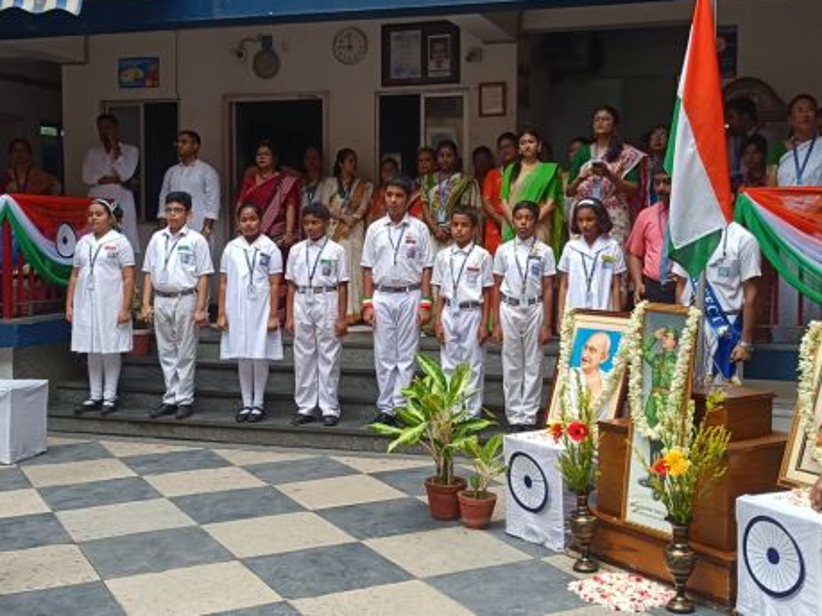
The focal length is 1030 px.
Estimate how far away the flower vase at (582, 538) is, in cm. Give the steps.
Edge pixels: (582, 493), (585, 573)
True span ≈ 36.7 cm
Span in the image = √((585 - 582)² + (573 - 493)²) = 80 px
Depth = focal length × true span / span in the image = 1030 × 36.7 / 80 = 472.5 cm
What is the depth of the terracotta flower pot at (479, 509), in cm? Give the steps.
Edge pixels: (477, 491), (477, 529)
True span ≈ 19.9 cm
Span in the image = 529 - 491 = 38 px
Depth = focal length × true span / span in the image = 1030 × 19.9 / 38 = 539.4 cm
